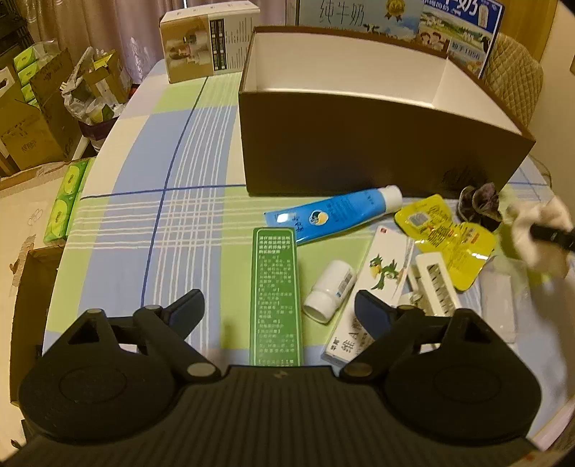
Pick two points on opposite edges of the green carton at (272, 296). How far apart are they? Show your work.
Real size ≈ 3.1 cm
Edge pixels: (250, 296), (300, 296)
Apparent size = 300 − 250 = 50 px
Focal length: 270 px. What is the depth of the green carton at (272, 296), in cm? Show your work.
Distance = focal length × real size / apparent size = 270 × 3.1 / 50 = 16.7 cm
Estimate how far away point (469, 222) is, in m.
0.26
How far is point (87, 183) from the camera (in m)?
0.29
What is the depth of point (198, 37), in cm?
37.7
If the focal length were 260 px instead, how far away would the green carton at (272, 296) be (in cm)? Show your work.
Distance = focal length × real size / apparent size = 260 × 3.1 / 50 = 16.1 cm
